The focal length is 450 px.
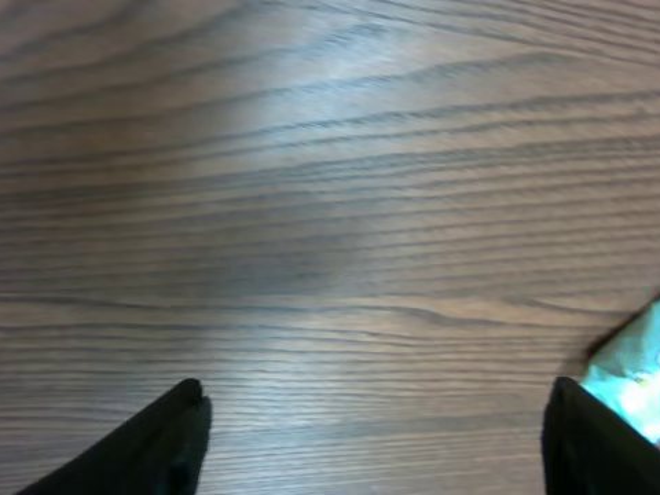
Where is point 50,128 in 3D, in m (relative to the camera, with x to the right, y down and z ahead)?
(-0.104, -0.044, 0.169)

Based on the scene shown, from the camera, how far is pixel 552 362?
0.252 metres

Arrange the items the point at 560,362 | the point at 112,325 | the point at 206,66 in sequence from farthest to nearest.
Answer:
1. the point at 560,362
2. the point at 112,325
3. the point at 206,66

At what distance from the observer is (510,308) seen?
235 millimetres

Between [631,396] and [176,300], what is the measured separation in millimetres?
249

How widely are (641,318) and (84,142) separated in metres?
0.299

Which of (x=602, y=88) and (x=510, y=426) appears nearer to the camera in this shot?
(x=602, y=88)

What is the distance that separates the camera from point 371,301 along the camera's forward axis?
0.712ft

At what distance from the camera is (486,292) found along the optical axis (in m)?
0.229

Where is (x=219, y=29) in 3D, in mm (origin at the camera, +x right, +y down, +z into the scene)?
(-42, -82, 169)

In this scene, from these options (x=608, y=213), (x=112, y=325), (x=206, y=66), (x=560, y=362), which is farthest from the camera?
(x=560, y=362)

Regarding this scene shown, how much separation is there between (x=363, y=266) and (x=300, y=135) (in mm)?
66

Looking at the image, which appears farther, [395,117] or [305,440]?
[305,440]

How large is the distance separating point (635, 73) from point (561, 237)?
0.281ft

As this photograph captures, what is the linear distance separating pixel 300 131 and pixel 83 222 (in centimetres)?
9.4

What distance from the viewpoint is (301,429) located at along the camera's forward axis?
23.1cm

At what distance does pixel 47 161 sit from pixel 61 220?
0.023 metres

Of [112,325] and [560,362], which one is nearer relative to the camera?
[112,325]

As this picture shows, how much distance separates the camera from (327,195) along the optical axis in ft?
0.646

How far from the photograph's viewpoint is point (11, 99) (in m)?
0.164

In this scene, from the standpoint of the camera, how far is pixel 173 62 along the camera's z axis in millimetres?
170

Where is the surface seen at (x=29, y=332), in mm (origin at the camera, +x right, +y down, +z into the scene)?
(-125, 35, 190)

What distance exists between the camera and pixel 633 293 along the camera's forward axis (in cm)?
25.0
